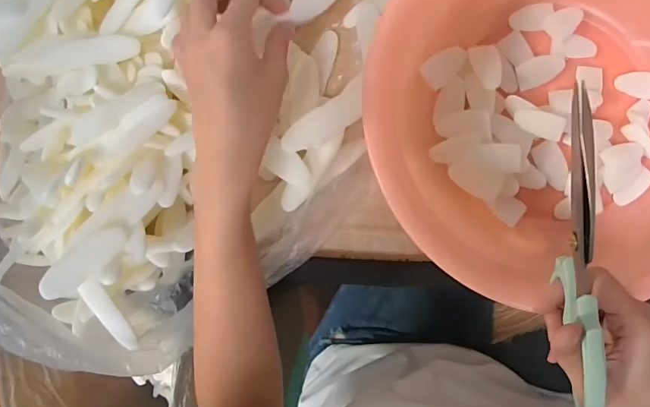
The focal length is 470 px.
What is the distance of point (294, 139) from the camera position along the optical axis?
37.9 cm

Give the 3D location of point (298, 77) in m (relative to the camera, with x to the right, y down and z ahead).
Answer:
(-0.026, -0.107, 0.395)

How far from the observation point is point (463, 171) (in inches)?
14.62

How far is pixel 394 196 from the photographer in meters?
0.320

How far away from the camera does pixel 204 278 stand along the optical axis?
1.054 ft

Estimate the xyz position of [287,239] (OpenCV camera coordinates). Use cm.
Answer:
(-3.1, 2.9, 38.4)

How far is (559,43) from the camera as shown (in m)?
0.352

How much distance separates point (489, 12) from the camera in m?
0.366

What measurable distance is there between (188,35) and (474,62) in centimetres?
23.0

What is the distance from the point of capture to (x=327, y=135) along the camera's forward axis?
1.250 ft

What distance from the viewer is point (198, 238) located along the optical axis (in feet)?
1.036

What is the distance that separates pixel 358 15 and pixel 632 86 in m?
0.257

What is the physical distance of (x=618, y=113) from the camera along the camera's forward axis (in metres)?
0.351

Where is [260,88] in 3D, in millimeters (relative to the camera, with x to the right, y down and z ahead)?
(-43, -71, 289)
